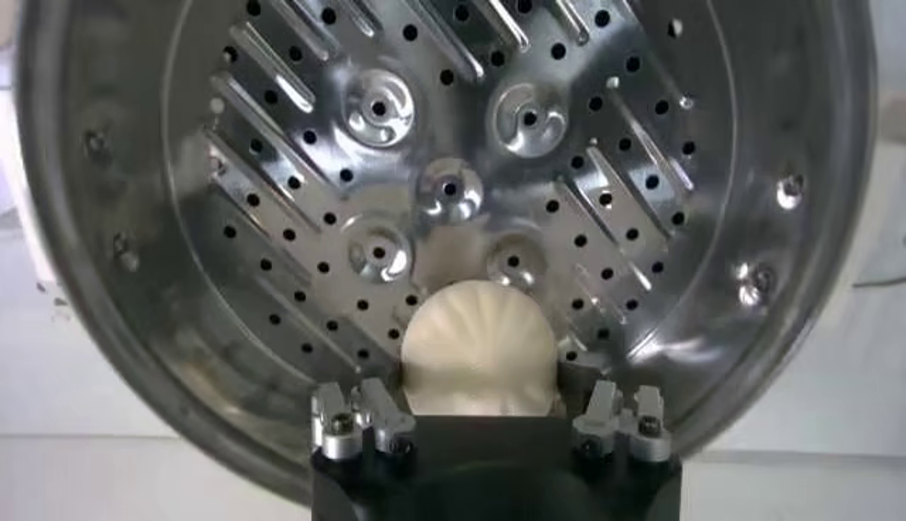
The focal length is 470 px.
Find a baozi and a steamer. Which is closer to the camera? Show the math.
Baozi: at (477, 347), depth: about 23.4 cm
Steamer: at (84, 213), depth: about 18.4 cm
Depths: 18.4 < 23.4
Closer to the camera: steamer
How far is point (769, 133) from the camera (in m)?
0.199
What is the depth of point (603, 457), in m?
0.146
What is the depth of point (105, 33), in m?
0.176
